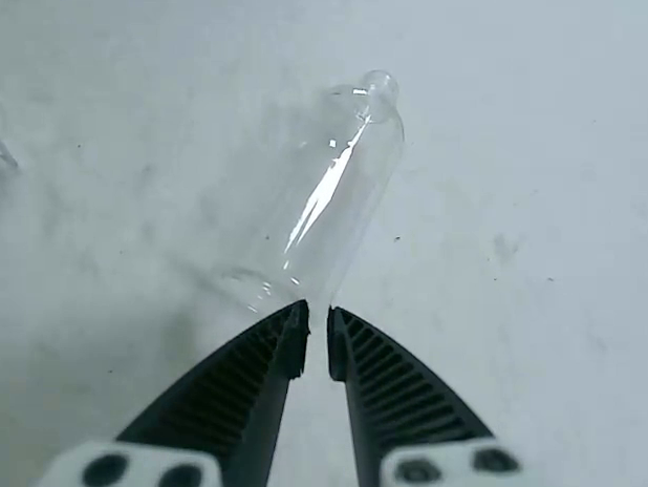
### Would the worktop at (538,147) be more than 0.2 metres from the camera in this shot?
yes

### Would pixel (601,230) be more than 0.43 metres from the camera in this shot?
no

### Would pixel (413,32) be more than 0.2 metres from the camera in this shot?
yes

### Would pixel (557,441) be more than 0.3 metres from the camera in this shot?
no

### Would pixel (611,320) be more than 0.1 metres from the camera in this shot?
yes

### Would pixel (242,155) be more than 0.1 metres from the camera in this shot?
yes

